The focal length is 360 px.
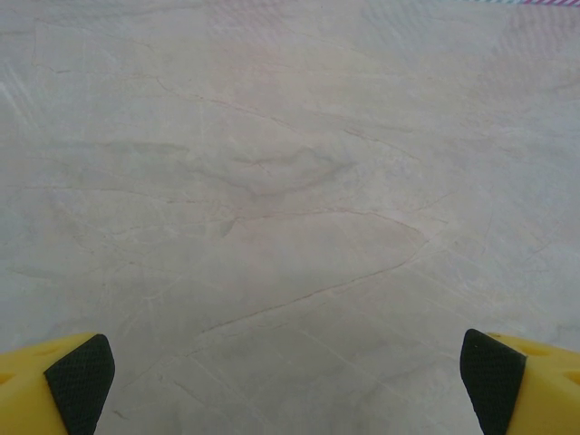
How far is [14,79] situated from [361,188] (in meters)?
0.241

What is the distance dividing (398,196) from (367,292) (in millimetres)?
64

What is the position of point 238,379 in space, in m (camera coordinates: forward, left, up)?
(0.137, 0.018, -0.062)

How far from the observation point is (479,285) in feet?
0.552

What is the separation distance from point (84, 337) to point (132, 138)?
0.149 metres

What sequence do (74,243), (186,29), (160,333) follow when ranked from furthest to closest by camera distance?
(186,29), (74,243), (160,333)

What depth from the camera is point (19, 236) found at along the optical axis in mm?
167

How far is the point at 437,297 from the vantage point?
0.163 meters

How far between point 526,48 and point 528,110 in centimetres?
9.7

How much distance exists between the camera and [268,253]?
0.171m

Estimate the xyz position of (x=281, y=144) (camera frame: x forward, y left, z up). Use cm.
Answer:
(21.6, 0.2, 4.5)

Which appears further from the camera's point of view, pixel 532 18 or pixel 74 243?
pixel 532 18

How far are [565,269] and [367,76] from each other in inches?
7.03

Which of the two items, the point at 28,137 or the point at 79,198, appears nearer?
the point at 79,198

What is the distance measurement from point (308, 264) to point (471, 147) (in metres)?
0.140

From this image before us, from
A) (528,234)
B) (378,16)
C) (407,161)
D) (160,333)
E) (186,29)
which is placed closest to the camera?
(160,333)

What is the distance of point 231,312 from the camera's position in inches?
6.01

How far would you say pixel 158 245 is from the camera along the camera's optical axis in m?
0.170

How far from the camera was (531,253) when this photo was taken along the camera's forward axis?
181mm

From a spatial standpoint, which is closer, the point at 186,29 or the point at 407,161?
the point at 407,161

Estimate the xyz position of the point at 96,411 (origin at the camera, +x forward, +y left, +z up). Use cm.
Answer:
(9.3, 5.0, -5.1)

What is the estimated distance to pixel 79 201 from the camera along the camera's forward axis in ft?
0.595

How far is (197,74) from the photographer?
25.3 centimetres
